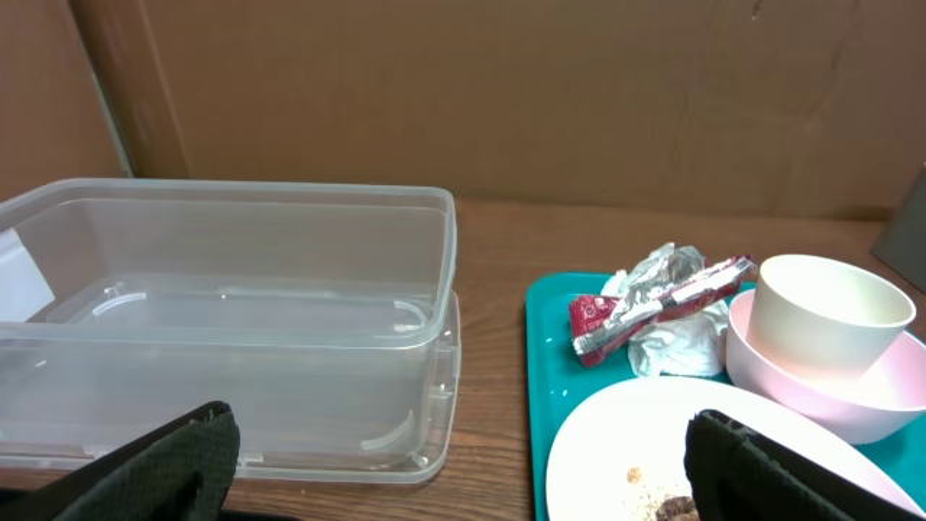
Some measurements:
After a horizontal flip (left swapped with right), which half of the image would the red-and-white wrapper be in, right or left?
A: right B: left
B

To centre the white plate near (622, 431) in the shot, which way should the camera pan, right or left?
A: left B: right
B

